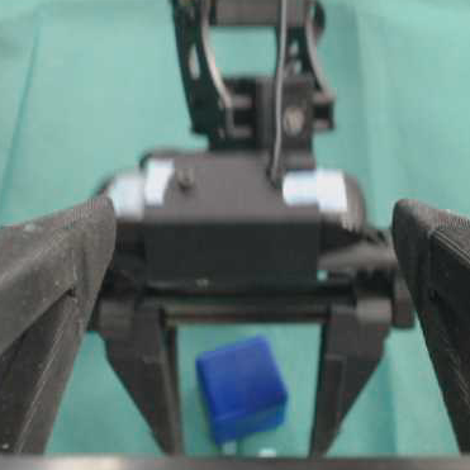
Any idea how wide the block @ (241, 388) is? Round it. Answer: Around 4 cm across.
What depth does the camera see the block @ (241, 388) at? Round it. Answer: Maybe 39 cm.
